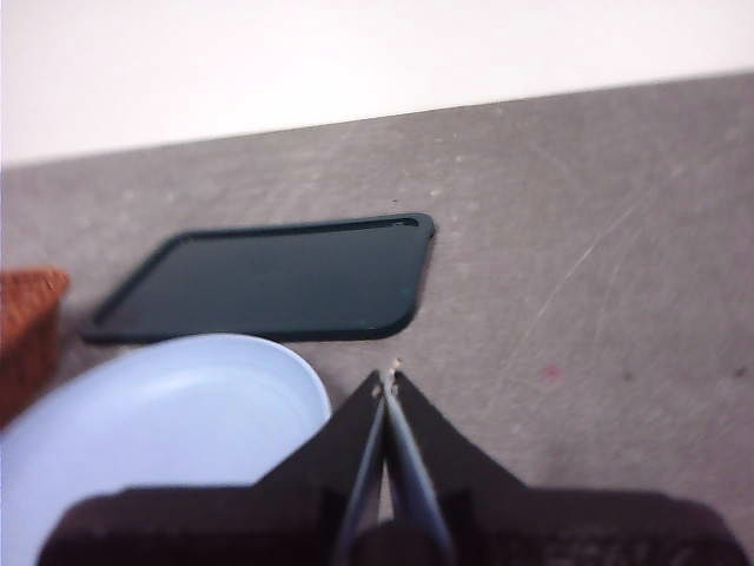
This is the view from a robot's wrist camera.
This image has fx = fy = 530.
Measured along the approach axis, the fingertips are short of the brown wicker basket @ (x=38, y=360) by 8 in.
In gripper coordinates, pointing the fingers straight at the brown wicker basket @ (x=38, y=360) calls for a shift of 9 in left and 4 in down.
